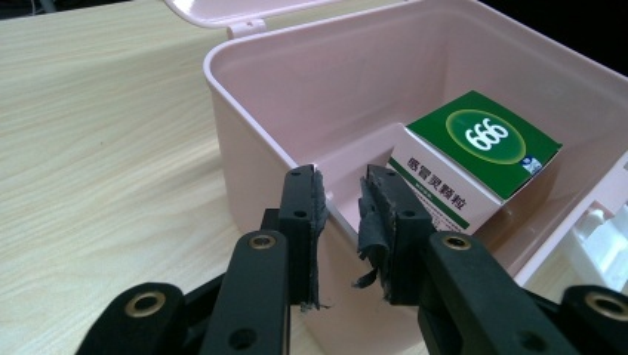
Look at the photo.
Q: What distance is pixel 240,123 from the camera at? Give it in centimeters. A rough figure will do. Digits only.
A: 12
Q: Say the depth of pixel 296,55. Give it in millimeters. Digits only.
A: 193
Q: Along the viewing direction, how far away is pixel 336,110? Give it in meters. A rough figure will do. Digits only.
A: 0.25
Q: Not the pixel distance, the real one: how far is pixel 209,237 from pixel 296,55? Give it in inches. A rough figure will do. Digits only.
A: 5
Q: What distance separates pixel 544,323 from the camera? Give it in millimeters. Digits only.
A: 49
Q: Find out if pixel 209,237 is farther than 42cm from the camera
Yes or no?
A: No
